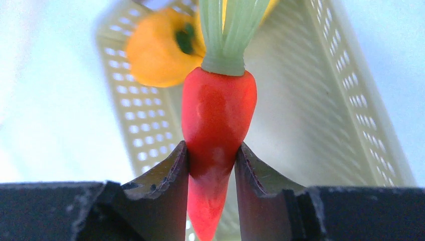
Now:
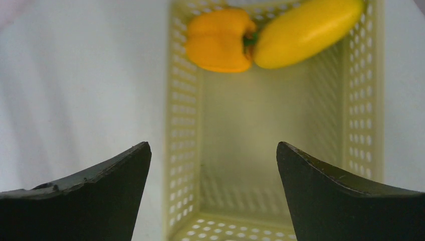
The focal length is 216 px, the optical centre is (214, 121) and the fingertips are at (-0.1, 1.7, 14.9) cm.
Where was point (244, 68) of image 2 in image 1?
[194, 67]
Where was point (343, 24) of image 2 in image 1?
out of view
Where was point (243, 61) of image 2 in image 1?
[190, 59]
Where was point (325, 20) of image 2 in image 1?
out of view
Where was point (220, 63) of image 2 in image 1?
[166, 74]
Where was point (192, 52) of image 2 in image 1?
[140, 76]
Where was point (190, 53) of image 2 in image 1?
[138, 78]
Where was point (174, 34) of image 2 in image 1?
[112, 65]
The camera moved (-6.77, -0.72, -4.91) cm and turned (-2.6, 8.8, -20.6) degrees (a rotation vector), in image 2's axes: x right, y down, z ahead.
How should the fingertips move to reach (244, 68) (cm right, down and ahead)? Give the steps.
In image 1: (194, 67)
Lens distortion: small
Without the rotation = (194, 67) rotated by (2.6, -8.8, 20.6) degrees = (183, 46)
Parallax in x = 183 - 244 = -61 px
Pixels from centre = 183 - 214 = -31 px
Depth = (focal length * move right - pixels from centre * move ahead) / parallax = (216 * (-6.77) - (-31) * (-4.91)) / (-61) = (-1462.32 - 152.21) / (-61) = -1614.53 / (-61) = 26.5 cm
Right of the camera = (x - centre x) * depth / focal length = (244 - 214) * 26.5 / 216 = 3.7 cm
Down from the camera = (y - centre y) * depth / focal length = (68 - 121) * 26.5 / 216 = -6.5 cm
From the fingertips = (right, down, depth) - fingertips = (3.7, -6.5, 26.5) - (-0.1, 1.7, 14.9) = (3.8, -8.2, 11.6) cm
Is that point where the fingertips would close? no
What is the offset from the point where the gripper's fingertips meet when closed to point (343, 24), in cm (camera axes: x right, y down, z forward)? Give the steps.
In image 1: out of view, so can't triangulate
Estimated depth ~ 20.8 cm
Right of the camera ~ 12.6 cm
Down from the camera ~ -9.5 cm
From the fingertips = (right, down, depth) - fingertips = (12.6, -9.5, 20.8) - (-0.1, 1.7, 14.9) = (12.7, -11.2, 5.9) cm
Is that point where the fingertips would close? no
